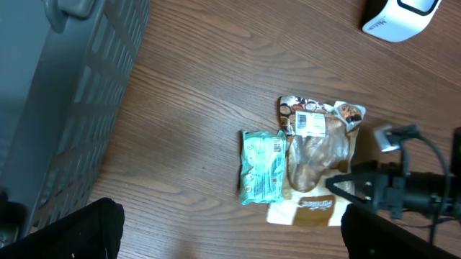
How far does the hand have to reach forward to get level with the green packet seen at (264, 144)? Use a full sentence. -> Along the gripper's pointing direction, the green packet seen at (264, 144) lies ahead of the fingertips by 261 millimeters.
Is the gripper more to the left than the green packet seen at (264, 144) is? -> yes
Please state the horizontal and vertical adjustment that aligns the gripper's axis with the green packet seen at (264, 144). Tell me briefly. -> You'd move 54 millimeters to the right and 117 millimeters down.
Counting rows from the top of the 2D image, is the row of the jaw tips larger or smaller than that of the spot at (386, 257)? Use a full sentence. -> The row number is smaller for the jaw tips.
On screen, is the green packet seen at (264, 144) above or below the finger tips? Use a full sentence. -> The green packet seen at (264, 144) appears above the finger tips in the shot.
